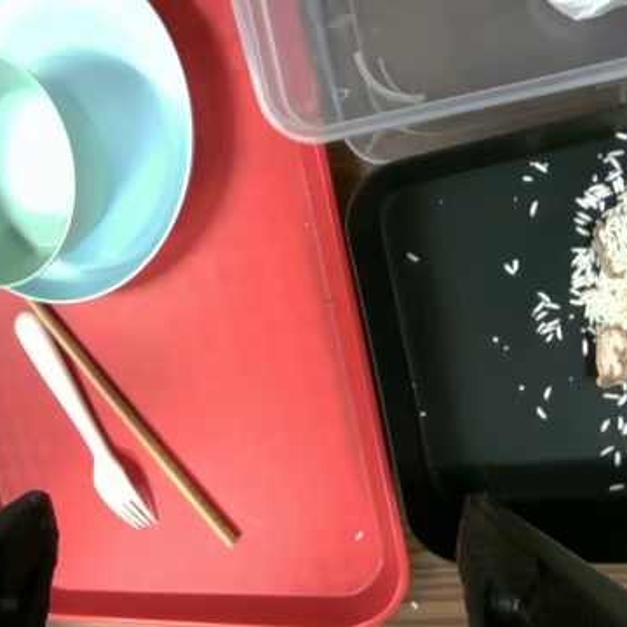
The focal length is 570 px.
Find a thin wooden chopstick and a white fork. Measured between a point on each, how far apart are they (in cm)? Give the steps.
Thin wooden chopstick: at (61, 337), depth ~ 34.8 cm
White fork: at (119, 495), depth ~ 35.5 cm
Difference in the image plane ~ 10.6 cm
Depth difference = 35.5 - 34.8 = 0.7 cm
Straight-line distance = sqrt(difference in the image plane**2 + depth difference**2) = sqrt(10.6**2 + 0.7**2) = 10.6 cm
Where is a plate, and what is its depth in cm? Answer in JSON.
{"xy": [93, 44], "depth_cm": 30.0}
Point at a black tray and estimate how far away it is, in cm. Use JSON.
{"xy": [432, 209], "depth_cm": 26.7}
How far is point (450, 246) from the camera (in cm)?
26.8
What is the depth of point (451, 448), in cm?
28.9
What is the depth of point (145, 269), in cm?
32.6
